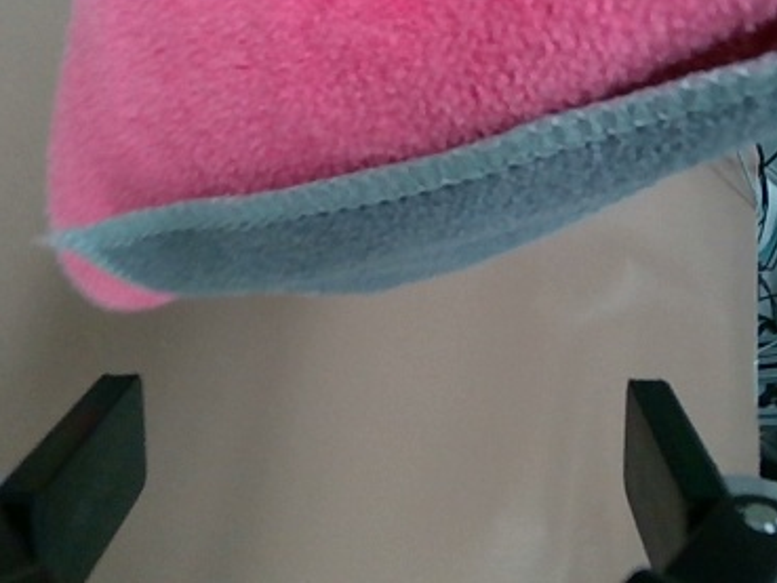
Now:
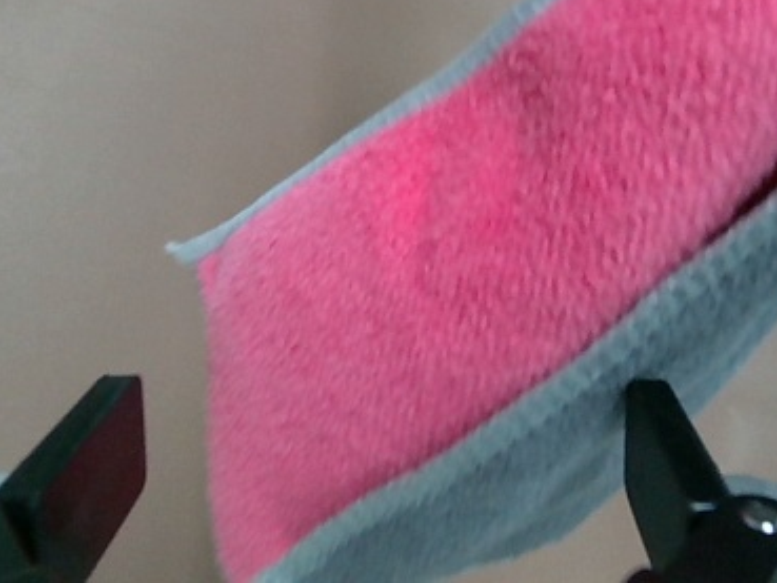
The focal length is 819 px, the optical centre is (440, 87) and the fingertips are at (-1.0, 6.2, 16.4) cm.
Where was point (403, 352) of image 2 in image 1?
[268, 94]
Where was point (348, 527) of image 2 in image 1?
[162, 222]
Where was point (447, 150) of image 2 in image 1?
out of view
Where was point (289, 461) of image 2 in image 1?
[131, 154]
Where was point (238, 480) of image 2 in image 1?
[78, 153]
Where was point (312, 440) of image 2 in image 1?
[158, 143]
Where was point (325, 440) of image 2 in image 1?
[170, 147]
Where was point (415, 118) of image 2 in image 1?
out of view
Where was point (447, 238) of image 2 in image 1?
out of view
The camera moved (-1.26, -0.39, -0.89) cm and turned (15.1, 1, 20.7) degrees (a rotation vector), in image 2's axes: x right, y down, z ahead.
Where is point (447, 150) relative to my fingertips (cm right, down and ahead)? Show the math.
Match in image 1: out of view, so can't triangulate
Estimated depth ≈ 14.9 cm
Right of the camera = (x - centre x) · depth / focal length = (447 - 440) · 14.9 / 819 = 0.1 cm
Down from the camera = (y - centre y) · depth / focal length = (150 - 87) · 14.9 / 819 = 1.1 cm
Offset = (right, down, depth) - fingertips = (0.1, 1.1, 14.9) - (-1.0, 6.2, 16.4) = (1.1, -5.1, -1.5) cm
Is that point where the fingertips would close? no
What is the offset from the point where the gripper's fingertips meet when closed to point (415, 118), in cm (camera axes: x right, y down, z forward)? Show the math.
Match in image 1: out of view, so can't triangulate
Estimated depth ≈ 15.4 cm
Right of the camera = (x - centre x) · depth / focal length = (415 - 440) · 15.4 / 819 = -0.5 cm
Down from the camera = (y - centre y) · depth / focal length = (118 - 87) · 15.4 / 819 = 0.6 cm
Offset = (right, down, depth) - fingertips = (-0.5, 0.6, 15.4) - (-1.0, 6.2, 16.4) = (0.5, -5.6, -1.0) cm
Is that point where the fingertips would close? no
